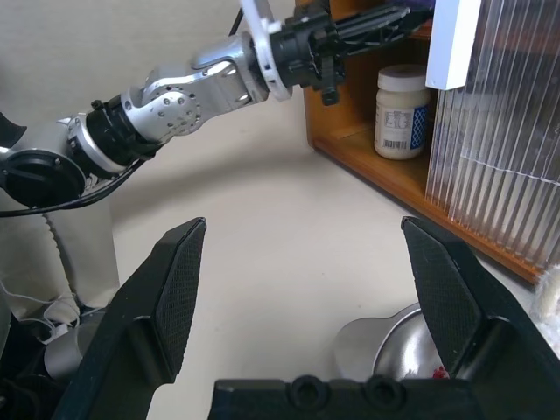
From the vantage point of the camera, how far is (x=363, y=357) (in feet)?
0.597

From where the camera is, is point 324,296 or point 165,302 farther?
point 324,296

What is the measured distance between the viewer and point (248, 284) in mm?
284

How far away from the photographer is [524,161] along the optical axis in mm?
219

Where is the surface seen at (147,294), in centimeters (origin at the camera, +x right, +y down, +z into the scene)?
(-2.7, 1.8, 7.2)

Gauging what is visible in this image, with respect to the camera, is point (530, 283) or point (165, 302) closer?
point (165, 302)

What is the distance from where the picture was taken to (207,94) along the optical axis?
283mm

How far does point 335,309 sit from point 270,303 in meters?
0.050

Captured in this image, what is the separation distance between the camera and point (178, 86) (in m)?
0.275

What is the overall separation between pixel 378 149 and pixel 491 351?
0.329 metres

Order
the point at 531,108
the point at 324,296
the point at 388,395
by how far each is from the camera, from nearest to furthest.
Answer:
the point at 388,395
the point at 531,108
the point at 324,296

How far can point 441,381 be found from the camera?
0.197 feet

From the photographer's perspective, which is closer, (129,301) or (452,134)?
(129,301)

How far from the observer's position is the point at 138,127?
29.2cm

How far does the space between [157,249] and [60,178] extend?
0.835ft

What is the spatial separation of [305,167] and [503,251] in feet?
0.760

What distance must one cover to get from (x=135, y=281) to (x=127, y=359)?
0.65 inches

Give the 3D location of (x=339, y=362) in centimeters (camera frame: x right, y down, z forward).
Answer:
(3.5, 8.1, 18.1)

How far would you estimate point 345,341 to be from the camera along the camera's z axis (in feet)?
0.627

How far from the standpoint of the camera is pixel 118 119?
0.950 ft

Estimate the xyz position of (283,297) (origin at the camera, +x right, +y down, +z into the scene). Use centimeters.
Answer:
(0.7, 6.9, 27.0)

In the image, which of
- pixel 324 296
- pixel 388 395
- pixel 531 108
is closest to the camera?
pixel 388 395

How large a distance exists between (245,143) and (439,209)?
0.285 meters
